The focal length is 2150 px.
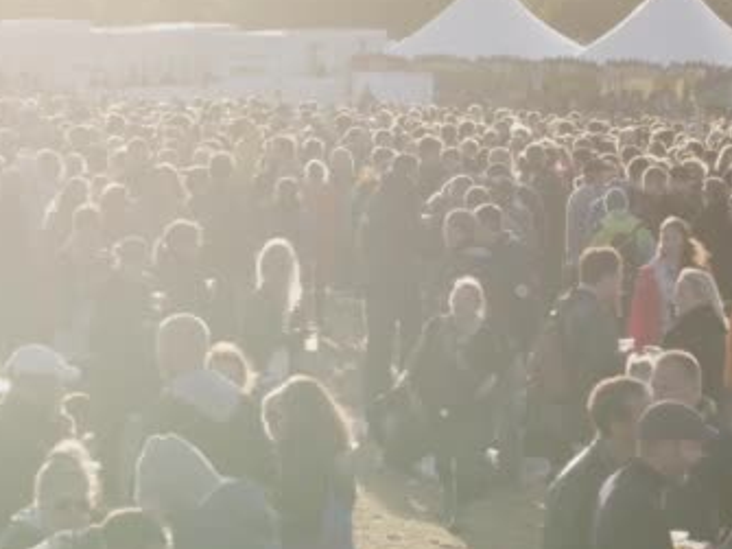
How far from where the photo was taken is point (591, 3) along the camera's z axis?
262 ft

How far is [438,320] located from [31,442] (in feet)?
14.8

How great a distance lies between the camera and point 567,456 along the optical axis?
43.2 feet

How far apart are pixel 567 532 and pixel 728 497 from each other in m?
0.72

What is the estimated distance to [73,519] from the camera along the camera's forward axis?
706 cm

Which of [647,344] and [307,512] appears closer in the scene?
[307,512]

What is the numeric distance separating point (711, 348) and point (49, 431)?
4.67m

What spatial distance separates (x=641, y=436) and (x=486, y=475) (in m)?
6.13

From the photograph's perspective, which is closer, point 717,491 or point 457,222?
point 717,491

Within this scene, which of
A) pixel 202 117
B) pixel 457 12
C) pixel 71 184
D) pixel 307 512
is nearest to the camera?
pixel 307 512

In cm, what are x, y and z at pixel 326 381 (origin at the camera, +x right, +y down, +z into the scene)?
(-34, 92, 1846)

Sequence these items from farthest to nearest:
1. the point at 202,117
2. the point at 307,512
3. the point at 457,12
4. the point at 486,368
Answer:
the point at 457,12 > the point at 202,117 > the point at 486,368 > the point at 307,512

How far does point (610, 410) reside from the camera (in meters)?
8.02

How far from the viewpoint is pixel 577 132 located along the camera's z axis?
85.4ft

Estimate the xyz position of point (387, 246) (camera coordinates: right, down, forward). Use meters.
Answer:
(0.17, -0.22, 16.58)

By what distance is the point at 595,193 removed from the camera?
18226 millimetres

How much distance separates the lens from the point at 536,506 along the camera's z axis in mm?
13834

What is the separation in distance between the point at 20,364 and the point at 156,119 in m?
18.1

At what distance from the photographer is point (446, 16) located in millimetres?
43418

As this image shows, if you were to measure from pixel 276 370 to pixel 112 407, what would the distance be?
3.16 metres

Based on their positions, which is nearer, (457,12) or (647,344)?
(647,344)

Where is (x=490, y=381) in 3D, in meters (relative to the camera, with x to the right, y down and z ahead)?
(0.75, 0.64, 12.91)

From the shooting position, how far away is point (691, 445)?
24.1ft
